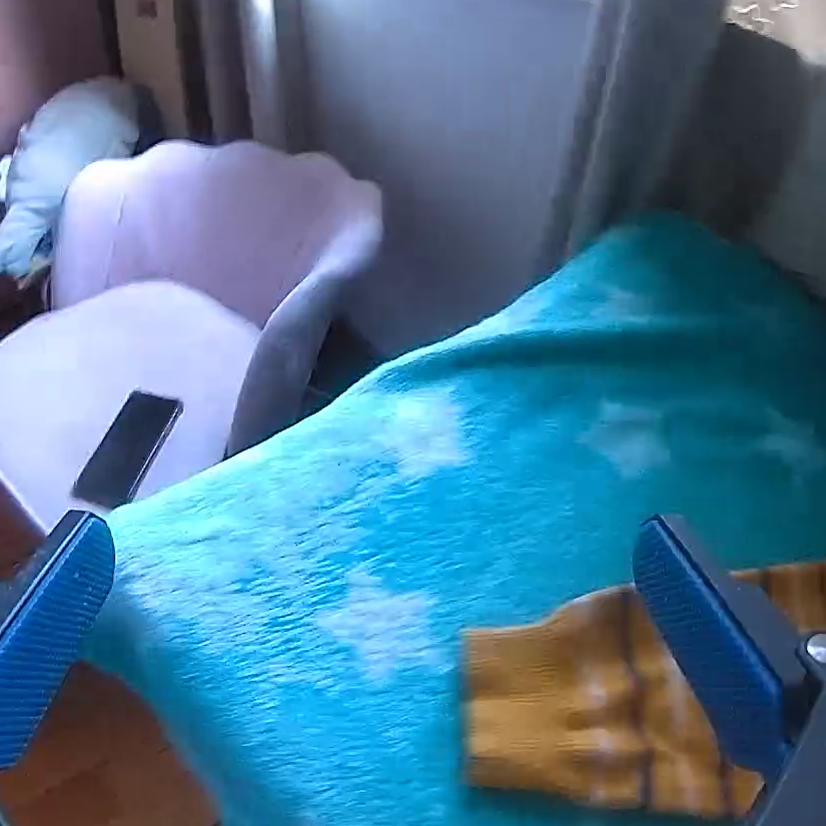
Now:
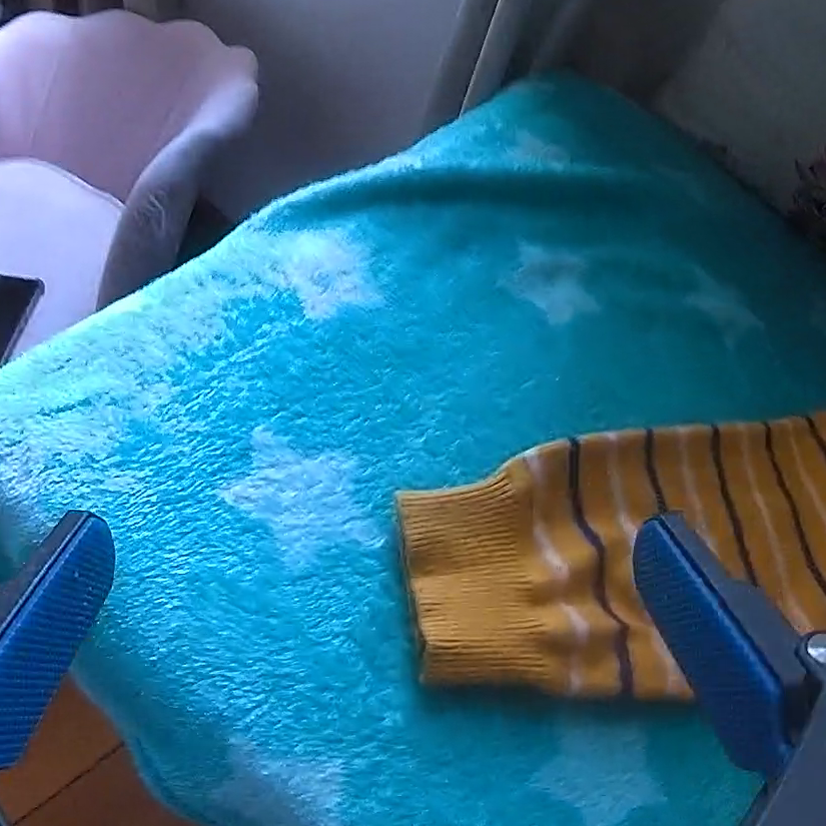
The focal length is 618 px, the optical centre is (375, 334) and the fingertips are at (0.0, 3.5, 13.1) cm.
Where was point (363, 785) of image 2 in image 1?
out of view
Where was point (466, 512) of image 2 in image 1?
[521, 648]
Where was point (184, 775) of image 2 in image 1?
out of view
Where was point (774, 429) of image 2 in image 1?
out of view
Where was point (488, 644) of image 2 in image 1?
[526, 757]
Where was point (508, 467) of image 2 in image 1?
[563, 610]
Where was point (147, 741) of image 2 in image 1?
[236, 811]
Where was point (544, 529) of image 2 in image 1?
[591, 665]
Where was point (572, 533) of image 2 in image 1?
[616, 669]
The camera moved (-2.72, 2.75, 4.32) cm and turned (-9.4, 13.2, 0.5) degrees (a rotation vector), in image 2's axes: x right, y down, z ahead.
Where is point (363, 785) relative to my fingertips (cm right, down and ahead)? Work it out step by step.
Same point in image 1: out of view, so can't triangulate
Depth: about 16.3 cm
Right of the camera: about -0.4 cm
Down from the camera: about 14.8 cm
Offset = (right, down, depth) - fingertips = (-0.4, 14.8, 16.3) - (0.0, 3.5, 13.1) = (-0.4, 11.3, 3.2) cm
Between the fingers? no
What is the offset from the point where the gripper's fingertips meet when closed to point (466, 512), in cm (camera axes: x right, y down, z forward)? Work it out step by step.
Same point in image 1: (521, 648)
Lens distortion: too large to triangulate
Depth: about 21.5 cm
Right of the camera: about 3.3 cm
Down from the camera: about 6.4 cm
Offset = (right, down, depth) - fingertips = (3.3, 6.4, 21.5) - (0.0, 3.5, 13.1) = (3.3, 2.9, 8.4) cm
Between the fingers? no
